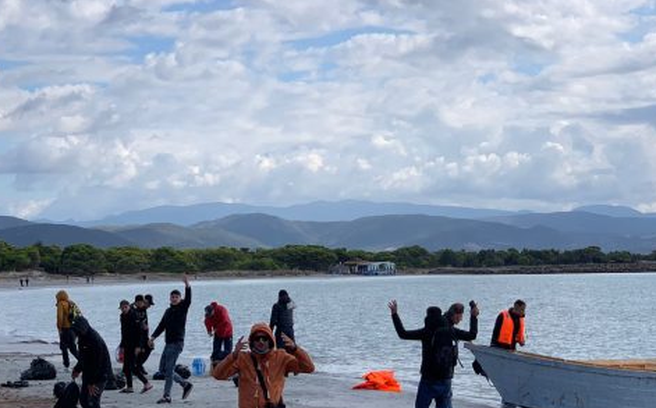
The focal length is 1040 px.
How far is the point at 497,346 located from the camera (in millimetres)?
18736

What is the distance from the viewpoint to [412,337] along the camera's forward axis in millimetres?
12722

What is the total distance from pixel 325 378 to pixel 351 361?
8327 millimetres

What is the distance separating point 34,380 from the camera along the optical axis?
21.1 meters

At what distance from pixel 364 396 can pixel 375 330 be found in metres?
31.2

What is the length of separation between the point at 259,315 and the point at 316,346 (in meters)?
27.4

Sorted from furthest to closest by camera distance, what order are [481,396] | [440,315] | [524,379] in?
[481,396], [524,379], [440,315]

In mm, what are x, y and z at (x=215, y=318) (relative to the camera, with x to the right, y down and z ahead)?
(-2260, 2292, 20711)

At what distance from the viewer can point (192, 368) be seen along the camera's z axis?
2441cm

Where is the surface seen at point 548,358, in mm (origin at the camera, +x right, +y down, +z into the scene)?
(3802, 2686, 18270)

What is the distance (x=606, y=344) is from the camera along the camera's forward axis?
4587 cm

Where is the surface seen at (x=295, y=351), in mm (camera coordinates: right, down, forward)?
(-279, 1289, 9040)

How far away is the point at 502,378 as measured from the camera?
1875 centimetres

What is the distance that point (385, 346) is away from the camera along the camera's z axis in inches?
1593

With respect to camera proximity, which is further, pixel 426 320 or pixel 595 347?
pixel 595 347

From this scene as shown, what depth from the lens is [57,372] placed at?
75.1 feet

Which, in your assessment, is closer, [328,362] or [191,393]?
[191,393]

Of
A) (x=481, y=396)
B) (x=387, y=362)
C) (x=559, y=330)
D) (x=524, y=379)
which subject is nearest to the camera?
(x=524, y=379)

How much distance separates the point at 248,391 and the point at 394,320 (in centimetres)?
409

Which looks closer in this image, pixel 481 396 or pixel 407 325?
pixel 481 396

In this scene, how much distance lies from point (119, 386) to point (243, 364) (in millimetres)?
11264

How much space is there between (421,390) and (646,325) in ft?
164

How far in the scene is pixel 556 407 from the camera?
59.8 feet
